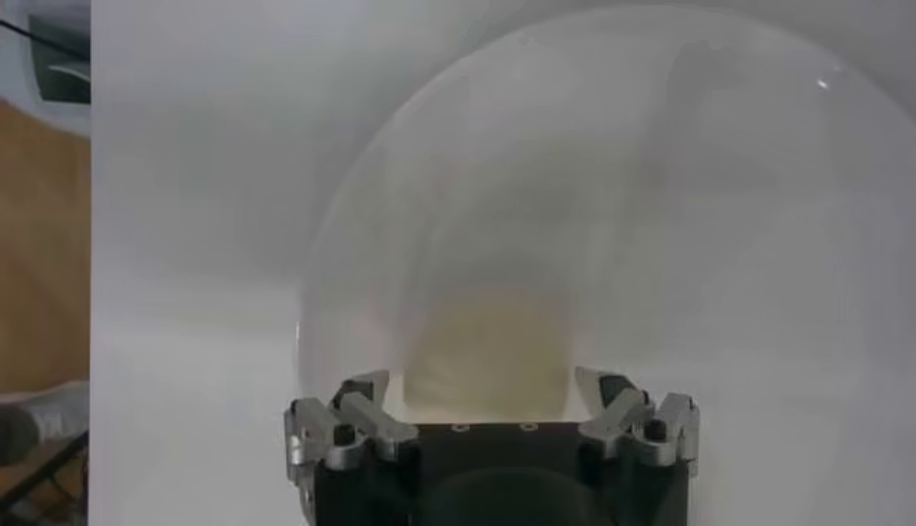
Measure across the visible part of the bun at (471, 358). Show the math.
True span ~ 8.4 cm
Edges: (410, 358), (568, 358)
Span in pixels = 568 - 410 = 158 px
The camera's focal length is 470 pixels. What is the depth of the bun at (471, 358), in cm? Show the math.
Distance = focal length * true span / span in pixels = 470 * 8.4 / 158 = 25.0 cm
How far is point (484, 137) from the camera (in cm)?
21.2
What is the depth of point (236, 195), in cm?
23.2
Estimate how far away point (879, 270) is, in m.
0.221
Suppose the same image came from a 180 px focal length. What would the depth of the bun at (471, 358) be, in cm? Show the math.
Distance = focal length * true span / span in pixels = 180 * 8.4 / 158 = 9.6 cm
